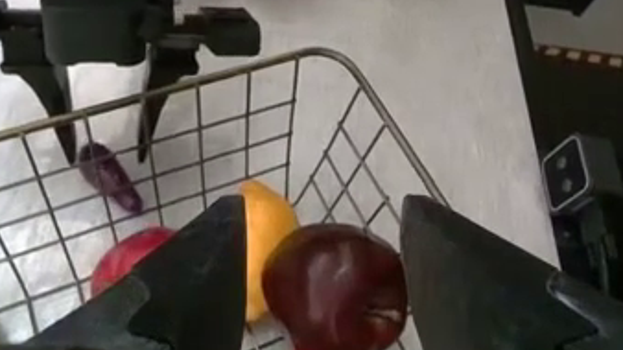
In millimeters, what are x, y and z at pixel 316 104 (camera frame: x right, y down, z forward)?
(3, -54, 453)

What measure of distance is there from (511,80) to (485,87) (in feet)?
0.090

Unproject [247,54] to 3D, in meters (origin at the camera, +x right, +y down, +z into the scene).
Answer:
(-0.035, -0.067, 0.324)

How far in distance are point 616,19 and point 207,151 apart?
75.94 inches

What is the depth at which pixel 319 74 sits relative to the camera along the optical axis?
468mm

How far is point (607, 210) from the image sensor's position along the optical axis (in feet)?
1.323

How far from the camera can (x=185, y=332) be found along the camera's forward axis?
6.2cm

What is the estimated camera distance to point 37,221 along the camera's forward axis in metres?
0.367

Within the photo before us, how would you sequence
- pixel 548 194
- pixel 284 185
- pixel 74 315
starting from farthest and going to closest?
pixel 548 194, pixel 284 185, pixel 74 315

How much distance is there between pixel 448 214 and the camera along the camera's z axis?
0.322ft

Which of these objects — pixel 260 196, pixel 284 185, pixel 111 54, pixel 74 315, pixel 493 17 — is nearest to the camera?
pixel 74 315

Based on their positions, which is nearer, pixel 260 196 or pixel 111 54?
pixel 111 54

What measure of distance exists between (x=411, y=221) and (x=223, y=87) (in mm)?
361

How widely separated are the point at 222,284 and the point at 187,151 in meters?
0.343

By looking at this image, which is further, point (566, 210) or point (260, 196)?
point (566, 210)

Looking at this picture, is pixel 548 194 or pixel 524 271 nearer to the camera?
pixel 524 271

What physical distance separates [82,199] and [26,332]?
0.262ft

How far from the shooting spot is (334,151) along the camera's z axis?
0.435 meters

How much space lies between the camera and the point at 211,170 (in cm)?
40.7

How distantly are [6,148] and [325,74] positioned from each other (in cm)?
23.9

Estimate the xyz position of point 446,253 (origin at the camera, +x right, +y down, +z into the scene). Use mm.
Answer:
(19, 11, 86)

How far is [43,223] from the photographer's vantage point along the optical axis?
367 mm

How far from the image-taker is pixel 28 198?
0.373 meters
